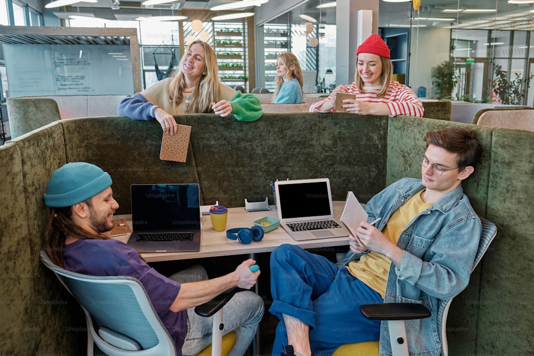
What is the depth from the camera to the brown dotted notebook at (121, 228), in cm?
221.1
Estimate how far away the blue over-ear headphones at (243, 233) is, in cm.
204.7
